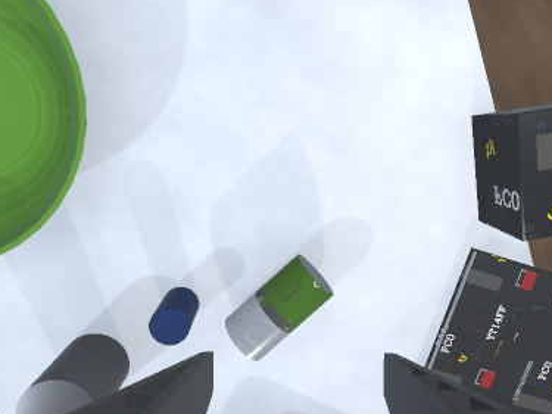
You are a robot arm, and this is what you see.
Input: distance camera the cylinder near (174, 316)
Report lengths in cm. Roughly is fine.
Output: roughly 25 cm
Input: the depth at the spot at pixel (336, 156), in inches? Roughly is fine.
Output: roughly 10 in
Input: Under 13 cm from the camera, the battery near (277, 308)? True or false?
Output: false
